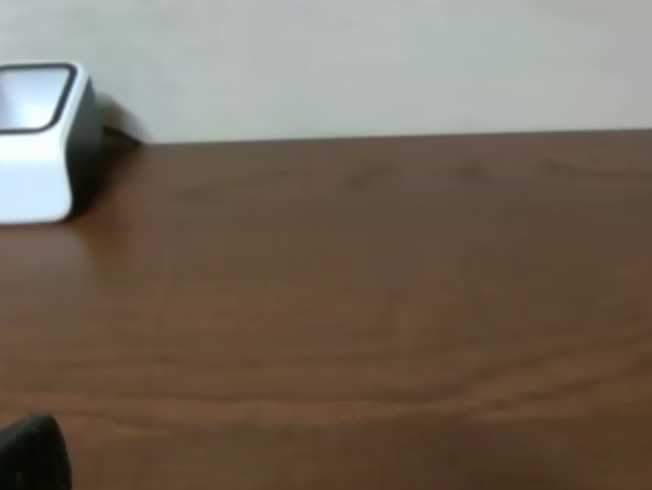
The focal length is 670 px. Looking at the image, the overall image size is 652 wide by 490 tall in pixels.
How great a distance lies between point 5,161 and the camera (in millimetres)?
476

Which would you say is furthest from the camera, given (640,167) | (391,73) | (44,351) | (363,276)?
(391,73)

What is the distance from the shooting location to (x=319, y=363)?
1.176 ft

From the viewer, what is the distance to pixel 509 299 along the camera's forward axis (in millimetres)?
391

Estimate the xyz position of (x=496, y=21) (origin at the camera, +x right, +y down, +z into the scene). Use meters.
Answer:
(0.148, -0.193, 0.558)

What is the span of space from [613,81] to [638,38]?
42 mm

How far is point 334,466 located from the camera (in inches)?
11.79

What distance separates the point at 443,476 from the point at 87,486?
0.507ft

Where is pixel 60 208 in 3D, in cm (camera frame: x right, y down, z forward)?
(-18.6, -2.6, 49.4)

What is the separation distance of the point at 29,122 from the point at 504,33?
0.385 m

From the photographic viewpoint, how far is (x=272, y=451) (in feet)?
1.016

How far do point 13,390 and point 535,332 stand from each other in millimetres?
277

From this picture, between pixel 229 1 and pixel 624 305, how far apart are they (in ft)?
1.292

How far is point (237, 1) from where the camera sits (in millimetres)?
560

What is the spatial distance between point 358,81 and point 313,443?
0.368m

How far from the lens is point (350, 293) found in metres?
0.409

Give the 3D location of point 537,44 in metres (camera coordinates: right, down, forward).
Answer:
(0.187, -0.177, 0.567)

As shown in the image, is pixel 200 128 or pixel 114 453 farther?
pixel 200 128

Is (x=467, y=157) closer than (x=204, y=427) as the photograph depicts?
No

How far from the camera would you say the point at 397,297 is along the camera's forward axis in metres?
0.401

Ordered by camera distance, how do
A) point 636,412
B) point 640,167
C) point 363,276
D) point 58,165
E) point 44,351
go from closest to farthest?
point 636,412, point 44,351, point 363,276, point 58,165, point 640,167

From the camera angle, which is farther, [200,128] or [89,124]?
[200,128]

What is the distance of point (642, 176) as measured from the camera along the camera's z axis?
20.29 inches
